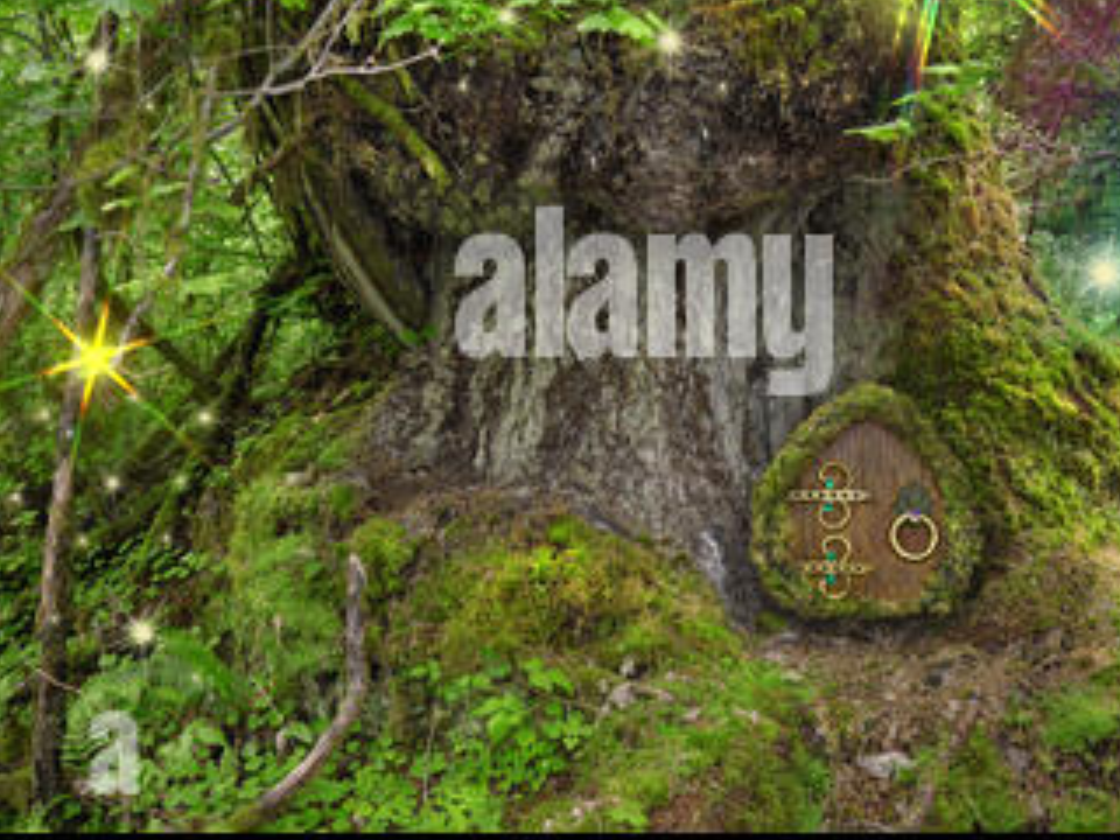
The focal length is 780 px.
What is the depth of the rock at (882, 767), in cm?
300.4
